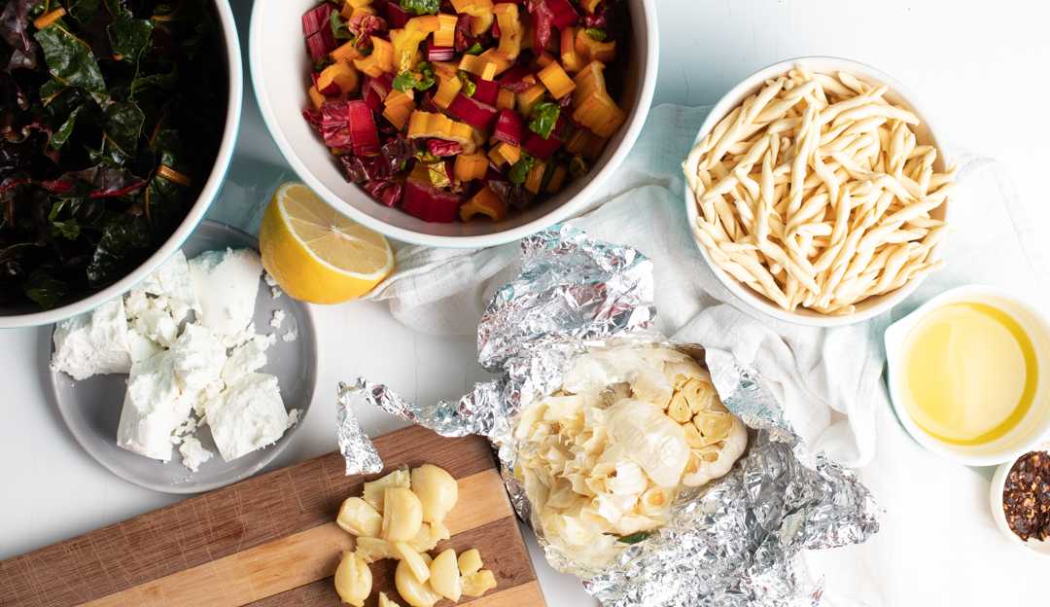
the gray plate_width (cm) = 14
the halved lemon measured width (cm) = 7
viewer distance to the gray plate (cm) = 47
true width of the white ceramic bowl seen at (921, 139) (cm) = 13
